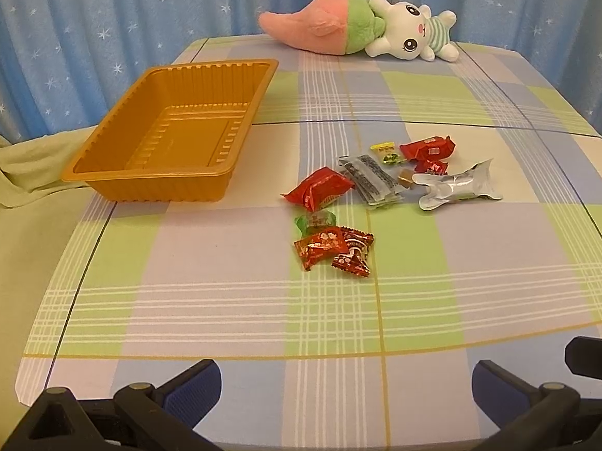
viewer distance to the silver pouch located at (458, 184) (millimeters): 408
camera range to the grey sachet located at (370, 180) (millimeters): 404
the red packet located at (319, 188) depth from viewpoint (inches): 15.2
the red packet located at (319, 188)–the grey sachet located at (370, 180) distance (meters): 0.058
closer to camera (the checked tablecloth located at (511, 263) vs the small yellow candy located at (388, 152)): checked tablecloth
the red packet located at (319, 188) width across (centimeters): 3.6
